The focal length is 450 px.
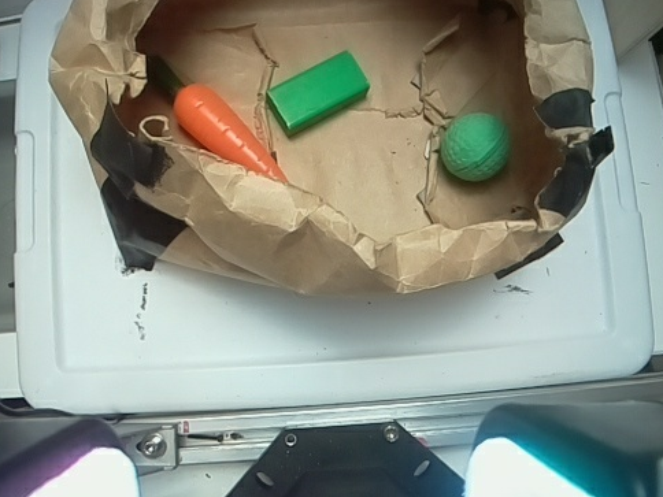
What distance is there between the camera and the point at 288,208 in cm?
18.1

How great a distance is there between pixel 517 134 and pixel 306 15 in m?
0.161

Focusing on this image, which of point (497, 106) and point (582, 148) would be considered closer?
point (582, 148)

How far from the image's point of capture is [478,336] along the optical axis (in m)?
0.298

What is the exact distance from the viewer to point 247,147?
278 millimetres

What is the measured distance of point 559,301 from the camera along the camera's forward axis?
1.007ft

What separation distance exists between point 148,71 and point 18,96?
10.2 cm

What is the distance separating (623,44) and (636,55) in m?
0.022

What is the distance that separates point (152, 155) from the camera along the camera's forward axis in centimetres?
18.4

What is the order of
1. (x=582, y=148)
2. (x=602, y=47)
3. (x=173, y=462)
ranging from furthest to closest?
(x=602, y=47)
(x=173, y=462)
(x=582, y=148)

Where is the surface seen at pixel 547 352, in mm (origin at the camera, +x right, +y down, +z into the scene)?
(142, 68, 300)

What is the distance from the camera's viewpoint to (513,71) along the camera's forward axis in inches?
11.97

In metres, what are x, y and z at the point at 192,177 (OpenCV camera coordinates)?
(-0.055, -0.029, 0.179)

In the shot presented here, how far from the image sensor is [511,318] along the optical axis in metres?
0.302

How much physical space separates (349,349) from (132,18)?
22.2 centimetres

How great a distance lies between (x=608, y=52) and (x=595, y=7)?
3.7 centimetres

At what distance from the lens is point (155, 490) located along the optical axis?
0.871 ft

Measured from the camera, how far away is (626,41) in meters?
0.324

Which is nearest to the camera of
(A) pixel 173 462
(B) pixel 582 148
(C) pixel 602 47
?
(B) pixel 582 148

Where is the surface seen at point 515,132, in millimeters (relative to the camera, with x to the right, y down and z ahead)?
(117, -74, 299)

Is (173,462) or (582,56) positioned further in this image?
(173,462)

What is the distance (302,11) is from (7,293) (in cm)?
27.7
